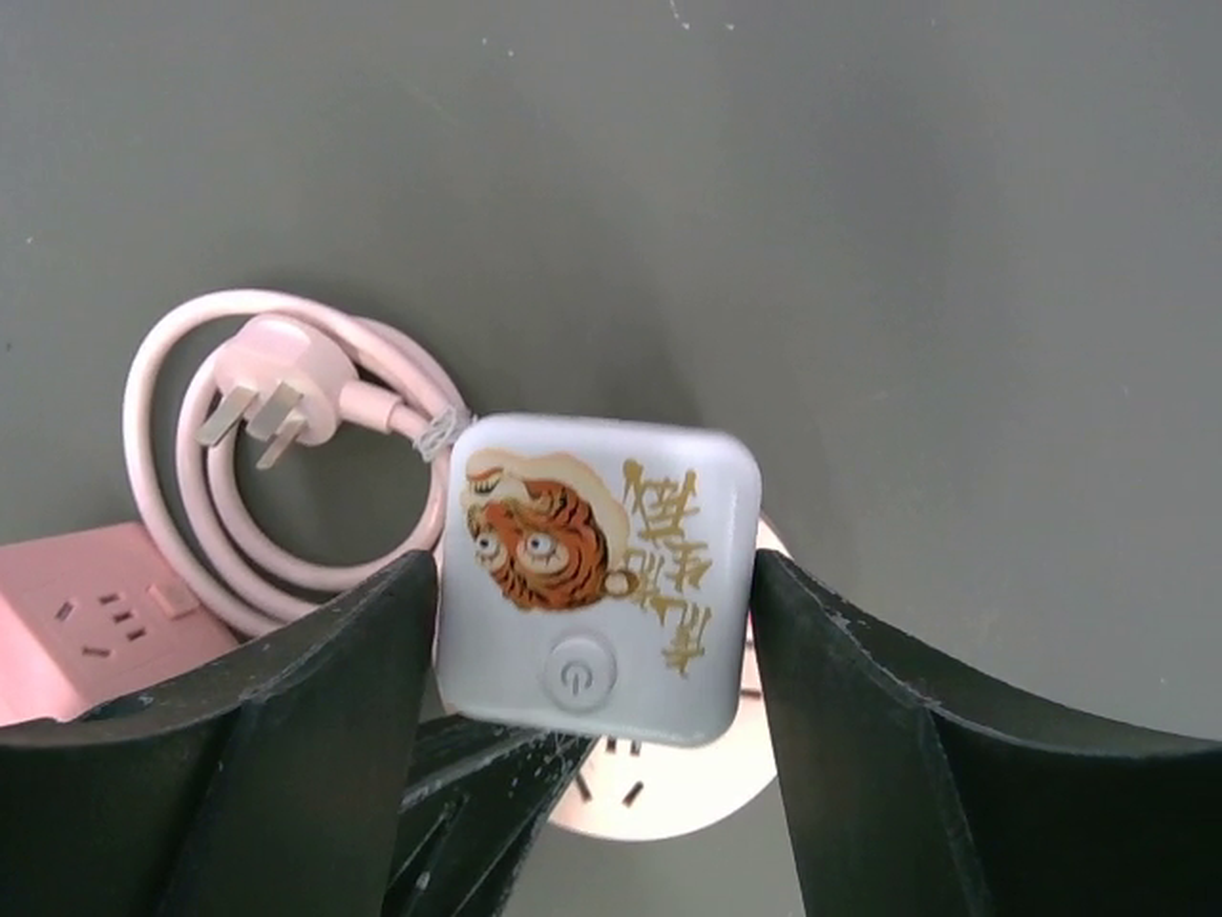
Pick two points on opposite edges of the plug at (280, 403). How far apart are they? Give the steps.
True size ≈ 3.7 cm
Endpoints: (220, 348), (323, 442)
Apparent size = √((323 − 220)² + (442 − 348)²) = 139 px
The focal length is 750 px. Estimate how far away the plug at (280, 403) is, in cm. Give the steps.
Distance from the camera = focal length × true size / apparent size = 750 × 3.7 / 139 = 20.0 cm
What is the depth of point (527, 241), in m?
0.219
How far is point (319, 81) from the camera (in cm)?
22.5
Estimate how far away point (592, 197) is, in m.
0.216
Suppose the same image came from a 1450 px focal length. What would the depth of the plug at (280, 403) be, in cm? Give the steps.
Distance from the camera = focal length × true size / apparent size = 1450 × 3.7 / 139 = 38.6 cm
